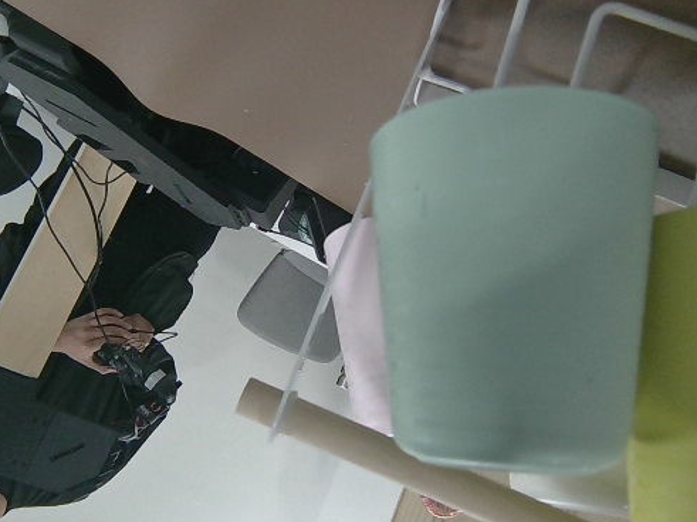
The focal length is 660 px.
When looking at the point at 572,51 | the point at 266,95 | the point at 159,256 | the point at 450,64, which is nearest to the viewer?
the point at 572,51

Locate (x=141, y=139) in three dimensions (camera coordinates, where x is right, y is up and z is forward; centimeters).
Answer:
(-16.4, 9.6, 51.5)

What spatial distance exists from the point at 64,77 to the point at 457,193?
0.412 meters

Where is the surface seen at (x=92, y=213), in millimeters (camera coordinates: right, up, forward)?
(-401, 75, 1017)

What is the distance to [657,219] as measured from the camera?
0.590ft

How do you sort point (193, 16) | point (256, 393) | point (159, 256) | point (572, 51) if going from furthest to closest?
point (159, 256) → point (193, 16) → point (572, 51) → point (256, 393)

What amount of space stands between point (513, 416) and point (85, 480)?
103.4cm

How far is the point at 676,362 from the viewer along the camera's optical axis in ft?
0.553

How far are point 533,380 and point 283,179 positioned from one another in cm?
45.2

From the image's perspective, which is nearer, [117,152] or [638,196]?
[638,196]

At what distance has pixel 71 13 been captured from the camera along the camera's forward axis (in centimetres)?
40.8

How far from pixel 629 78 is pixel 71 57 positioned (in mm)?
370

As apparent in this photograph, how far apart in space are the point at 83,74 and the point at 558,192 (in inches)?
16.78

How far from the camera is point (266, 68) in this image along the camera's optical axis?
377 mm

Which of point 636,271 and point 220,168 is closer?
point 636,271

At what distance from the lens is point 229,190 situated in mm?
570

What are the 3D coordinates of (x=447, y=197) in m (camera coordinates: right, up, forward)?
(0.023, 0.015, 0.156)

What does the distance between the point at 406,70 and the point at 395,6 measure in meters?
0.046

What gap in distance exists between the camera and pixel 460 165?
154 mm

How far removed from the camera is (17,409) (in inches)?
38.16

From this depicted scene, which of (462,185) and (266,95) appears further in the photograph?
(266,95)

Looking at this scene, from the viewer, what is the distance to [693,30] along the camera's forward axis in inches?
8.55

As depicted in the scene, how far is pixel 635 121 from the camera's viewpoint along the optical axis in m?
0.152
